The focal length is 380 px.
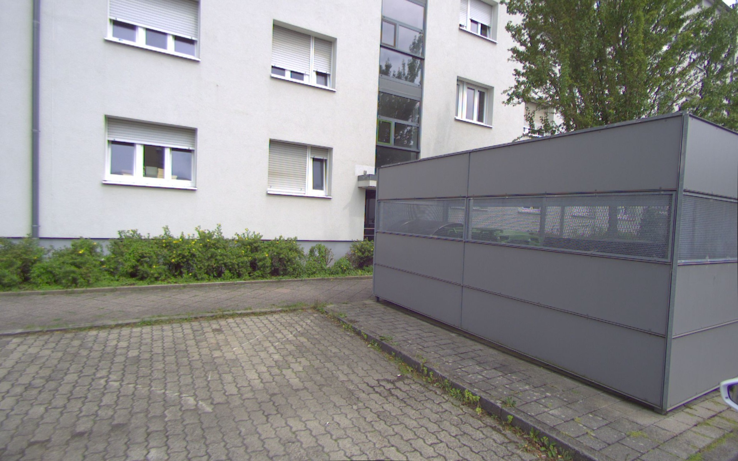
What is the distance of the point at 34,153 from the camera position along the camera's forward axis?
23.7 feet

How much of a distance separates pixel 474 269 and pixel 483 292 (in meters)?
0.29

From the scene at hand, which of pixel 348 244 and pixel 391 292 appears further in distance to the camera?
pixel 348 244

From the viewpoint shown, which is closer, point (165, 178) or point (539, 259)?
point (539, 259)

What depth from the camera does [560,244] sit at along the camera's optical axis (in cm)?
363

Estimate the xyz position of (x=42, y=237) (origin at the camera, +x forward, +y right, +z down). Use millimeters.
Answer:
(7410, -6452, 75)

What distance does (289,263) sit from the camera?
8277mm

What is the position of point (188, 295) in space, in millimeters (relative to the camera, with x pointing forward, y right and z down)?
(6214, -3001, 976)

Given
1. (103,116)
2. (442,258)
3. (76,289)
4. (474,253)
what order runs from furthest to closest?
(103,116)
(76,289)
(442,258)
(474,253)

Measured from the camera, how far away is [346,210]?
10.7 m

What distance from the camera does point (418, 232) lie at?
5584 millimetres

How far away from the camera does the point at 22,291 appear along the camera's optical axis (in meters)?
5.76

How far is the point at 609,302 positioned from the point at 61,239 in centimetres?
931

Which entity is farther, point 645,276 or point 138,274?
point 138,274

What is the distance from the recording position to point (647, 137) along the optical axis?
118 inches

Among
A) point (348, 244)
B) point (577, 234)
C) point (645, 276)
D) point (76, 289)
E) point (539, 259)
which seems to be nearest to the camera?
point (645, 276)

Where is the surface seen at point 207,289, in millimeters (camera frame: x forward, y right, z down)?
(6537, -2843, 937)

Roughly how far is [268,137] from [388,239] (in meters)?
5.15

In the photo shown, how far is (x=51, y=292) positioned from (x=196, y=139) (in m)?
4.16

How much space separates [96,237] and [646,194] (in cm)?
901

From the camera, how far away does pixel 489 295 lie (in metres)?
4.38

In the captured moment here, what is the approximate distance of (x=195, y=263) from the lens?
7.54m

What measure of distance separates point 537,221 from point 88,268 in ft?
23.4
